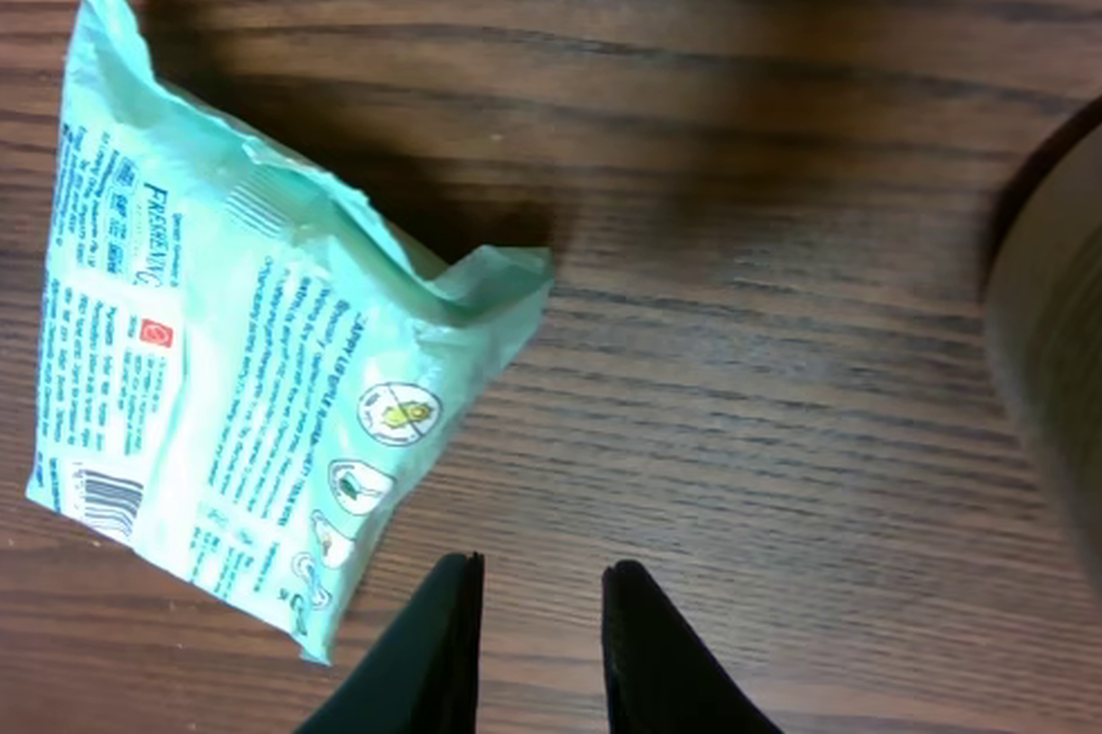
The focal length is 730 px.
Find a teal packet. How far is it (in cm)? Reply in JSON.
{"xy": [272, 349], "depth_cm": 11.2}
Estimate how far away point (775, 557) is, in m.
0.140
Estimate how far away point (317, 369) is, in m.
0.110
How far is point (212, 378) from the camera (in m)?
0.120
